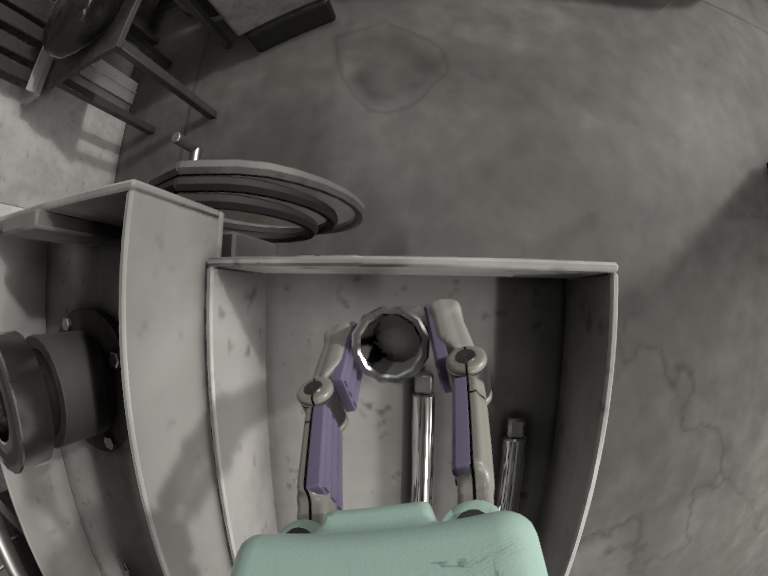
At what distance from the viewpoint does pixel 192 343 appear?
6.97 inches

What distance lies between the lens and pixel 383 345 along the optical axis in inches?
5.78

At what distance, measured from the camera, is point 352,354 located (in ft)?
0.402

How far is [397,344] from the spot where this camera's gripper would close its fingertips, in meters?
0.019

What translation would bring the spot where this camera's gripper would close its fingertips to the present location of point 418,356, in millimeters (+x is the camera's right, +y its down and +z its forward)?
(8, 0, -8)

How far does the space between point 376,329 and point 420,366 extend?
3.4 cm

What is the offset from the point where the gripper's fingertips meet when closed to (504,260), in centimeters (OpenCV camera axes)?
(5.3, -3.6, 3.6)

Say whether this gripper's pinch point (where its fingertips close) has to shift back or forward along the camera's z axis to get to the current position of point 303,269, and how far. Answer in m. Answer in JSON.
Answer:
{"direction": "forward", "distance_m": 0.079}

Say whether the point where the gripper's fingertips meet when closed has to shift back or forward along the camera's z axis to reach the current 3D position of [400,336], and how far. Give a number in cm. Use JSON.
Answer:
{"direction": "forward", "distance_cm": 1.9}

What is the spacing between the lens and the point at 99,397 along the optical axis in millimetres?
183

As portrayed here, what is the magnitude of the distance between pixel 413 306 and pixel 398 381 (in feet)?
0.170

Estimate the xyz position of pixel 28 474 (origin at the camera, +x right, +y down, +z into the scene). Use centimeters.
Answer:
(-32.2, 16.9, 18.2)

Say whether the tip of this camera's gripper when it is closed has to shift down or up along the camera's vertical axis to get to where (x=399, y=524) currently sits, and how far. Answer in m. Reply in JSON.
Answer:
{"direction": "down", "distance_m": 0.018}

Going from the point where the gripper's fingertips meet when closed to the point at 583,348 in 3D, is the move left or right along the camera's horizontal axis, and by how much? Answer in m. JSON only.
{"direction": "right", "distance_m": 0.113}

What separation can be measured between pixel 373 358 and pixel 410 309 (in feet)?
0.076

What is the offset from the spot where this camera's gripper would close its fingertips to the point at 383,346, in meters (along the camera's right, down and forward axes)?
(-0.004, 0.001, 0.019)

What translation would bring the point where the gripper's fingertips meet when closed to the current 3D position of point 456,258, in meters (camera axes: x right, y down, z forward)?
(0.030, -0.037, 0.040)

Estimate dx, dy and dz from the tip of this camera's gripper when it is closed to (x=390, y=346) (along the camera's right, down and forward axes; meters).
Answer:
(-0.001, 0.001, 0.019)

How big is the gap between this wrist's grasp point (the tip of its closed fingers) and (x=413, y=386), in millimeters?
120

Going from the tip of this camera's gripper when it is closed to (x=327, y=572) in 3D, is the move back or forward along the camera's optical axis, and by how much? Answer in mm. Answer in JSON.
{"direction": "back", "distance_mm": 83}
